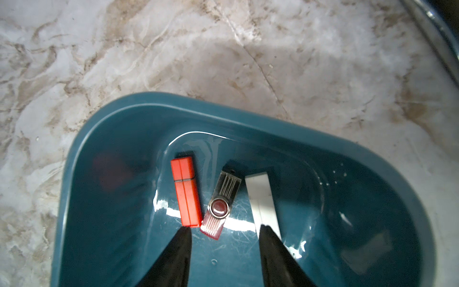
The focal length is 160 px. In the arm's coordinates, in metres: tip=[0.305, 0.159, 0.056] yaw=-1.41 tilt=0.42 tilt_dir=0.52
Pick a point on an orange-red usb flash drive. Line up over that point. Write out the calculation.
Orange-red usb flash drive: at (182, 164)
Where the gripper would land: (233, 210)
Gap right in the picture ~ -0.042 m
Gap up in the picture ~ 0.031 m
Picture right, in the arm's axes = (cos(yaw), sin(yaw)) = (cos(-1.41), sin(-1.41)) = (0.160, -0.987)
Picture up, in the arm's axes = (-sin(yaw), cos(yaw)) = (0.987, 0.160)
Move = gap right * picture right + gap up * picture up = -0.042 * (0.160, -0.987) + 0.031 * (0.987, 0.160) = (0.024, 0.046) m
Goal = tip + move = (0.305, 0.159) + (0.024, 0.046) = (0.329, 0.205) m
Length of the move = sqrt(0.024**2 + 0.046**2) = 0.052 m
Lined up before the move (within 0.02 m)? 0.052 >= 0.02, so no
